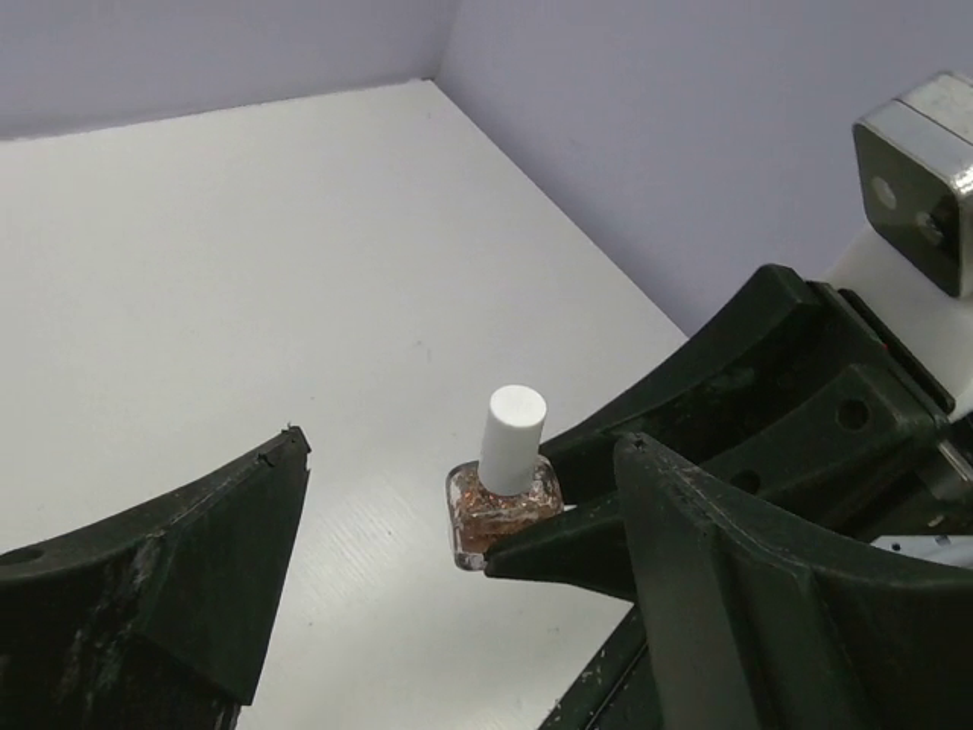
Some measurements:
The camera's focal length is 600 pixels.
I'd like to know the width of the white cap at pixel 519,409.
Answer:
1.5 cm
Looking at this photo, what's the depth of the polish bottle at pixel 502,493?
1) 58.9 cm
2) 17.6 cm
3) 32.2 cm
Answer:
2
